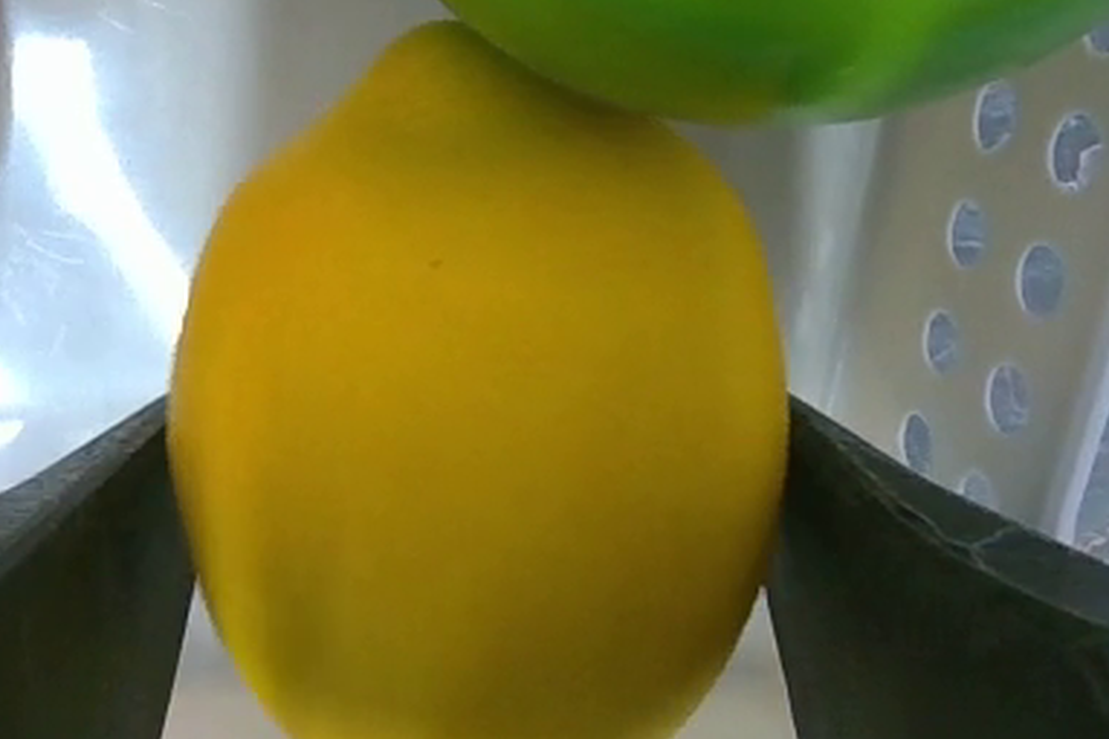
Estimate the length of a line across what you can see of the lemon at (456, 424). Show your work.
True span ≈ 6.3 cm
Endpoints: (192, 296), (762, 573)
Span in the image = √((762 − 192)² + (573 − 296)²) = 634 px
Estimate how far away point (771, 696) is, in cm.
18.2
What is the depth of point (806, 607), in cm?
12.3
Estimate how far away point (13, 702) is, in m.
0.088
